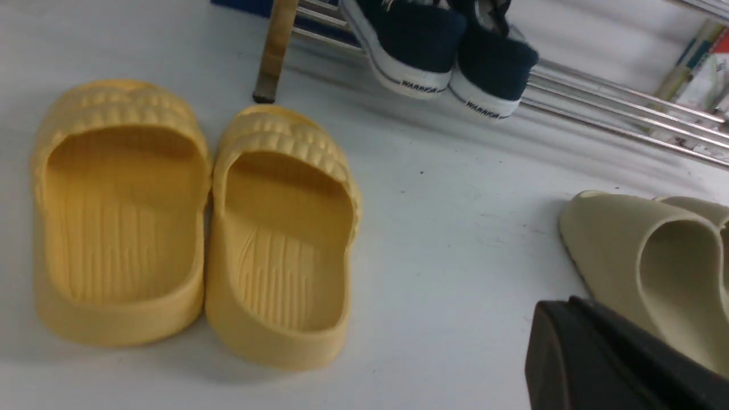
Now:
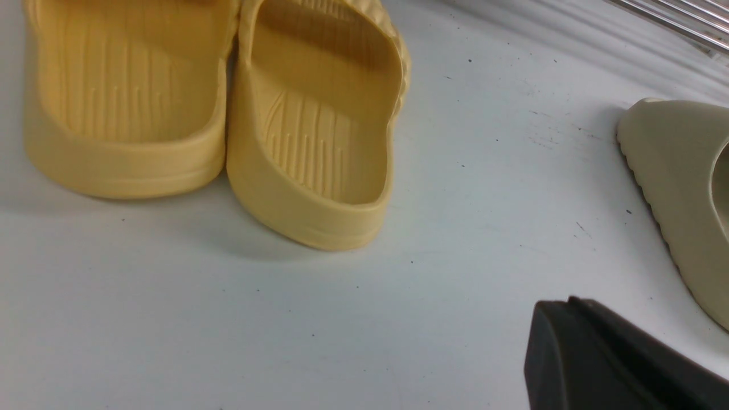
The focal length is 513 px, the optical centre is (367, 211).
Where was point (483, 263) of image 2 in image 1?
[438, 367]
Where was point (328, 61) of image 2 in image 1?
[293, 195]
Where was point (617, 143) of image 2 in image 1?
[560, 235]
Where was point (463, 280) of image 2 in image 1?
[420, 385]
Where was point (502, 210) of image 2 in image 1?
[454, 313]
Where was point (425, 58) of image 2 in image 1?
[381, 175]
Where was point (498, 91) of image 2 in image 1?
[448, 198]
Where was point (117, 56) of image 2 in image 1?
[110, 218]
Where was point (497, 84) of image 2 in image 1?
[447, 191]
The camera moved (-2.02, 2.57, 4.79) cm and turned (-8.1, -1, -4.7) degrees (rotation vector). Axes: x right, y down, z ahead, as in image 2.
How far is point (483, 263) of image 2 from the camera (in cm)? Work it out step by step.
Same point in image 1: (438, 367)
Lens distortion: small
Without the rotation = (438, 367) rotated by (8.1, 1, 4.7) degrees = (435, 296)
Parallax in x = 435 - 483 = -48 px
Pixels from centre = 435 - 367 = 68 px
Depth = (focal length * move right - pixels from centre * move ahead) / parallax = (513 * (-2.02) - 68 * 4.79) / (-48) = (-1036.26 - 325.72) / (-48) = -1361.98 / (-48) = 28.4 cm
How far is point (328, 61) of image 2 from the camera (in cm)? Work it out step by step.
Same point in image 1: (293, 195)
Lens distortion: small
Without the rotation = (293, 195) rotated by (8.1, 1, 4.7) degrees = (306, 116)
Parallax in y = 116 - 61 = 55 px
Pixels from centre = 116 - 211 = -95 px
Depth = (focal length * move down - pixels from centre * move ahead) / parallax = (513 * 2.57 - (-95) * 4.79) / 55 = (1318.41 - (-455.05)) / 55 = 1773.46 / 55 = 32.2 cm
